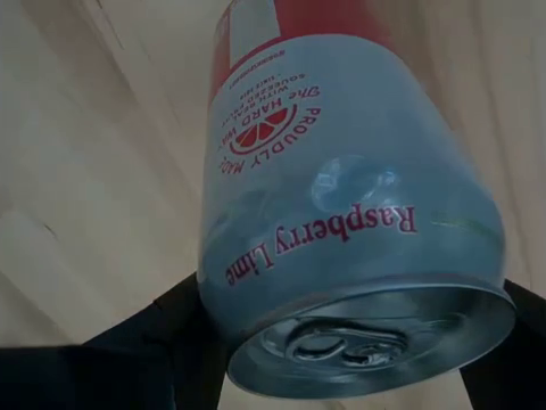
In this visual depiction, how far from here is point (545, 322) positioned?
62 millimetres

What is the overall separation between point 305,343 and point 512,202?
7.53 inches

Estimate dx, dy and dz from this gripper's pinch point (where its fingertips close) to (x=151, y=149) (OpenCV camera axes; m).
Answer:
(-0.080, -0.047, 0.086)

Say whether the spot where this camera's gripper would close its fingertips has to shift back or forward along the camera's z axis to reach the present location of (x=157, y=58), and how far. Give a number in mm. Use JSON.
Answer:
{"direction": "forward", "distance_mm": 66}

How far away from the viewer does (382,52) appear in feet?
0.279

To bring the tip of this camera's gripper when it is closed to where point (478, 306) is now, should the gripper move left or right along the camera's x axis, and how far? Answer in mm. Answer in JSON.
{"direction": "right", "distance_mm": 21}

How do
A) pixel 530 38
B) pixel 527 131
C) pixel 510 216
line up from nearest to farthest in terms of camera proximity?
pixel 530 38 < pixel 527 131 < pixel 510 216

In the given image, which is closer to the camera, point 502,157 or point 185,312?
point 185,312

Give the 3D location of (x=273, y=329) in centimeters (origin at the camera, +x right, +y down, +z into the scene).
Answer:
(0.0, 2.2, 6.5)

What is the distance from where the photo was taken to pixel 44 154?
19.6 cm

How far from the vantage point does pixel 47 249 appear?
0.225m

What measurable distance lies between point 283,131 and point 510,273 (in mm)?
227

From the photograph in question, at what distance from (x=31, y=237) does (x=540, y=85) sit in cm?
28.8

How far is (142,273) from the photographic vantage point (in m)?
0.232

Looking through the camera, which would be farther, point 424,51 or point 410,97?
point 424,51

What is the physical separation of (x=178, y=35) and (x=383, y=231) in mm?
151

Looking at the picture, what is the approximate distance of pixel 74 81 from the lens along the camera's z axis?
0.179 meters

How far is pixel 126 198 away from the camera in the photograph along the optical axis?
0.683 ft

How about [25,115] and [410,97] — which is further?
[25,115]

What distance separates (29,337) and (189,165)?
175 mm

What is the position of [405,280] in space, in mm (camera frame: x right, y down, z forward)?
(20, 12, 55)

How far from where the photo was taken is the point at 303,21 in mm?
90

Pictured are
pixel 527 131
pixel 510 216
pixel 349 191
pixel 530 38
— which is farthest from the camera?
pixel 510 216

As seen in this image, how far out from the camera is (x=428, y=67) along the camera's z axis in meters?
0.172

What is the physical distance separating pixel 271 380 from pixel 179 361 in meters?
0.027

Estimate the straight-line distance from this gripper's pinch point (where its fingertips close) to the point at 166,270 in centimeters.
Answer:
14.9

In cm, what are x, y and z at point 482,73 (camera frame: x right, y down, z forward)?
(10.3, -6.4, 17.3)
